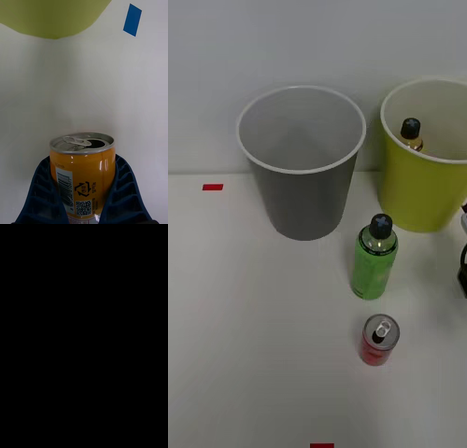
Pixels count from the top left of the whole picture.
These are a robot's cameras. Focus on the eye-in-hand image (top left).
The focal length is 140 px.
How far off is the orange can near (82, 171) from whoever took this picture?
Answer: 93 millimetres from the camera.
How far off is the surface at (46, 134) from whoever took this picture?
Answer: 140 millimetres from the camera.
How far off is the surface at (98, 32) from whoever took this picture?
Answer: 159 millimetres from the camera.
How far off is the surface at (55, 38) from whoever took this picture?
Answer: 144 millimetres from the camera.
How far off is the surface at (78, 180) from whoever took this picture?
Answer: 93 millimetres from the camera.
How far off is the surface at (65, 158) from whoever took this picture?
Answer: 94 millimetres from the camera.
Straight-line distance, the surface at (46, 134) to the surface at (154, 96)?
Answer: Looks like 146 millimetres.
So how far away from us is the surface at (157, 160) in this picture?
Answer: Its depth is about 183 millimetres.
